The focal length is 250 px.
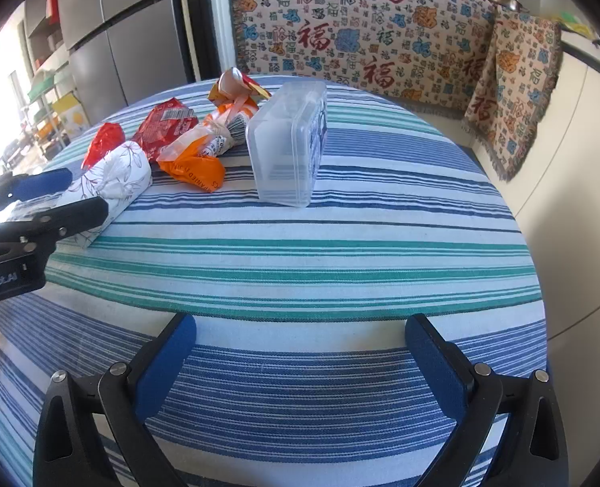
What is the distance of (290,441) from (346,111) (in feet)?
0.902

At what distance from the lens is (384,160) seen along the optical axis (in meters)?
0.178

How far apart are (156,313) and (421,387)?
0.438 ft

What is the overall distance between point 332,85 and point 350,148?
0.579 feet

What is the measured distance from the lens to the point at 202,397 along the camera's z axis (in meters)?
0.086

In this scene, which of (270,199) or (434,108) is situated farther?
(434,108)

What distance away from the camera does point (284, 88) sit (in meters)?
0.156

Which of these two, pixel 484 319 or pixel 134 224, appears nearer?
pixel 484 319

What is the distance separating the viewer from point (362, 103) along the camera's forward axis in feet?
0.819

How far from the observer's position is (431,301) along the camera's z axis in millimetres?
110

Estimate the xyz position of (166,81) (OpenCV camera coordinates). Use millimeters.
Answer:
(-542, -661, 733)

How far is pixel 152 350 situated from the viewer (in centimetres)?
7.1

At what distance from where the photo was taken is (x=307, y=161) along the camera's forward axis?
129mm

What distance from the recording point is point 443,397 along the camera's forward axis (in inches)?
2.45

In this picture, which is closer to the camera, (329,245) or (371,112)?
(329,245)

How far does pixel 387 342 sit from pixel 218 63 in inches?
37.37

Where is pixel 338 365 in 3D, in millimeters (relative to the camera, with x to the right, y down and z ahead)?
(17, 52, 95)

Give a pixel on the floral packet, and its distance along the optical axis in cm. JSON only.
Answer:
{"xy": [114, 181], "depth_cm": 13.6}
